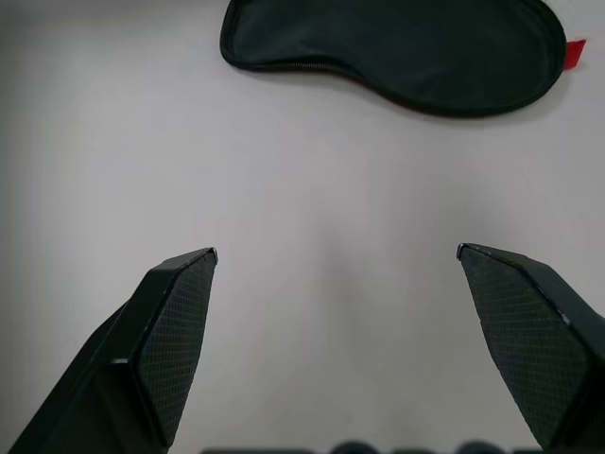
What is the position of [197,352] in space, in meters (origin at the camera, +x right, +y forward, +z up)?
(-0.023, 0.086, -0.029)

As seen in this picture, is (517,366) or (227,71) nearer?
(517,366)

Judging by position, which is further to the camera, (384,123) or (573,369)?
(384,123)

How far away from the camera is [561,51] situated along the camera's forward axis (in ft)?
0.824

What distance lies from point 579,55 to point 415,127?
0.429ft

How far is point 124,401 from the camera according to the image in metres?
0.060

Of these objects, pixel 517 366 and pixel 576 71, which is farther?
pixel 576 71

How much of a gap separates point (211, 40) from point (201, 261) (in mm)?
241

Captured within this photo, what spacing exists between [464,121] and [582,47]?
10.6cm

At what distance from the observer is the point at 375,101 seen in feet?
0.832

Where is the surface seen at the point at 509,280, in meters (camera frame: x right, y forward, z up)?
(0.045, 0.078, -0.011)

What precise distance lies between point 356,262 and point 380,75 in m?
0.131

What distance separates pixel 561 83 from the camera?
262mm

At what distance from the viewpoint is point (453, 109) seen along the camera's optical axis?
0.237 m

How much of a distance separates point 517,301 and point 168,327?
6.9cm

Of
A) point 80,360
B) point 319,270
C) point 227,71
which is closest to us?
point 80,360

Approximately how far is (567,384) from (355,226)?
5.75 inches

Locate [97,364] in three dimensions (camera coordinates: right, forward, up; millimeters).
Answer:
(-31, 57, -21)

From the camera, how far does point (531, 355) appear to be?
7.1 centimetres

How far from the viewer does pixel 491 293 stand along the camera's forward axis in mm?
87

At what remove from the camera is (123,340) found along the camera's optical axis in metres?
0.061

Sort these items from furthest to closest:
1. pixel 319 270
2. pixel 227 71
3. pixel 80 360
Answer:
pixel 227 71 → pixel 319 270 → pixel 80 360

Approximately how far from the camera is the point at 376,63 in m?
0.249
